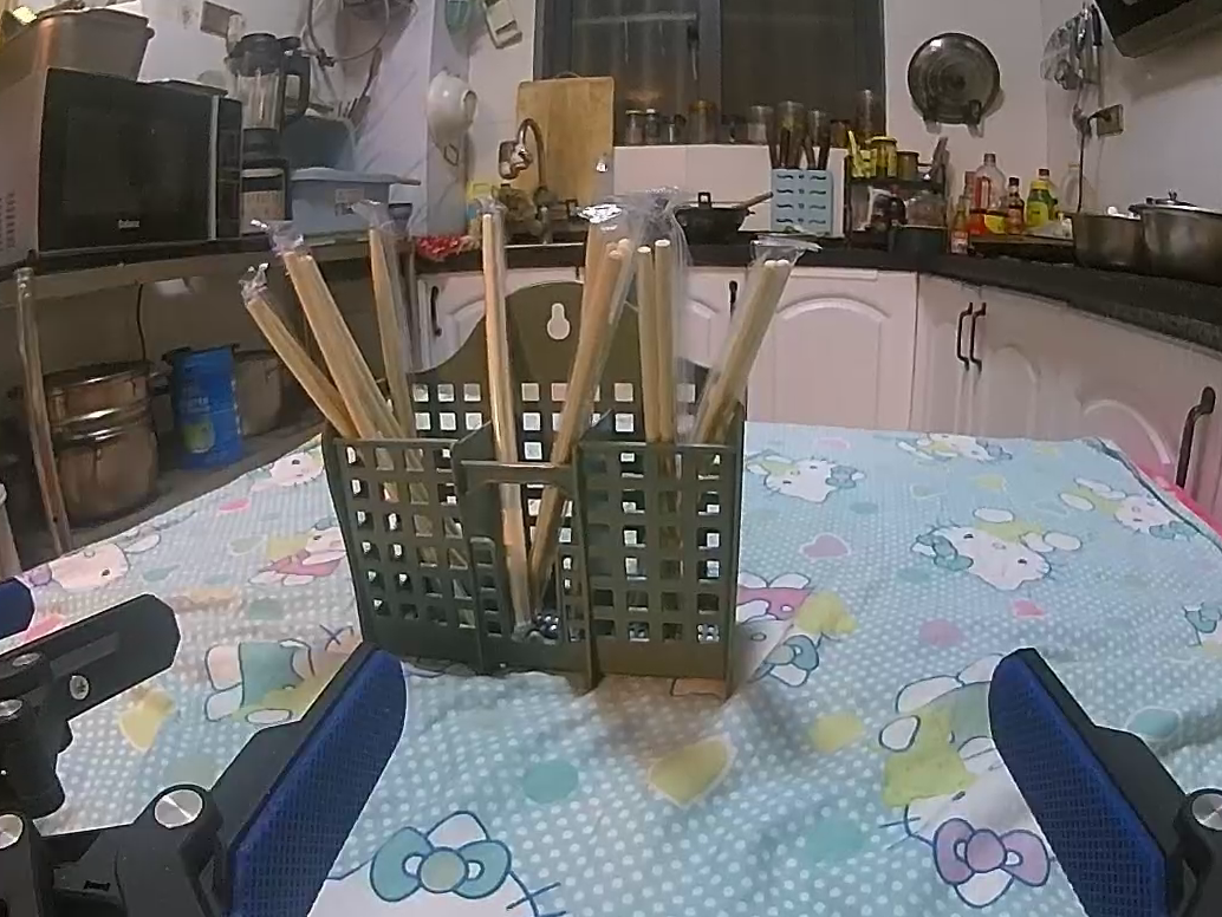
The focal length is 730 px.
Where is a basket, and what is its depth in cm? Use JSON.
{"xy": [641, 593], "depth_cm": 29.4}
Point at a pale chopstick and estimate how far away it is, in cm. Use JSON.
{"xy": [292, 353], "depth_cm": 26.1}
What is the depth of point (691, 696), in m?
0.288
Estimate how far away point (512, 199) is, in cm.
200.2
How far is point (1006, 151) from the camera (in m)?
1.990
